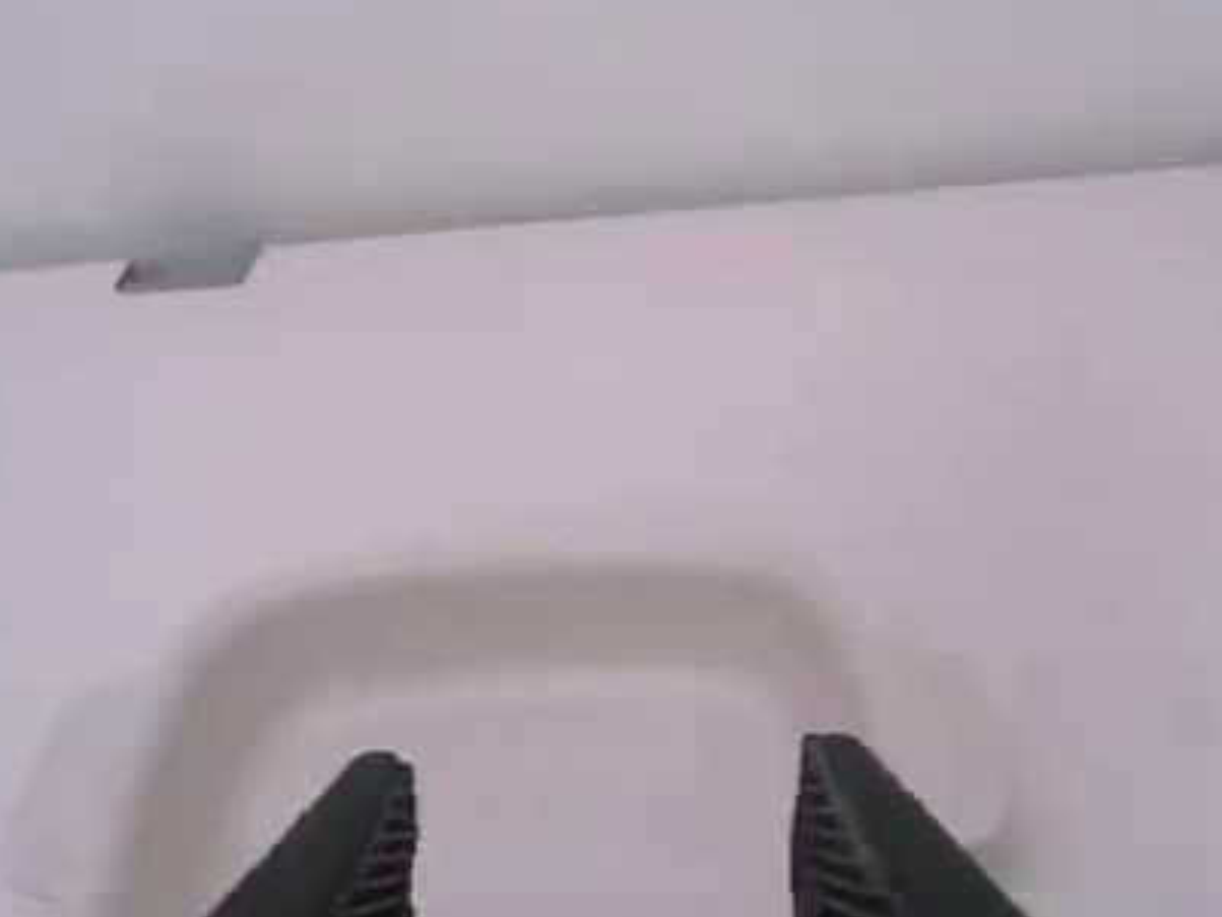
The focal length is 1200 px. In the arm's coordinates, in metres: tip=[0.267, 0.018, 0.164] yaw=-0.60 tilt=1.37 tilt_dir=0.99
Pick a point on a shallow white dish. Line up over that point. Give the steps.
Shallow white dish: at (510, 677)
Spot straight below the gripper: below the image
Offset right in the image ~ -0.051 m
Offset up in the image ~ 0.174 m
Image right, in the arm's axes = (cos(yaw), sin(yaw)) = (cos(-0.60), sin(-0.60)) = (0.825, -0.565)
Image up, in the arm's axes = (-sin(yaw), cos(yaw)) = (0.565, 0.825)
Move = offset right * image right + offset up * image up = -0.051 * (0.825, -0.565) + 0.174 * (0.565, 0.825) = (0.056, 0.172) m
Goal = tip + move = (0.267, 0.018) + (0.056, 0.172) = (0.323, 0.190) m
Distance to move = sqrt(0.056**2 + 0.172**2) = 0.181 m
Lined up already (within 0.02 m)? 0.181 >= 0.02, so no
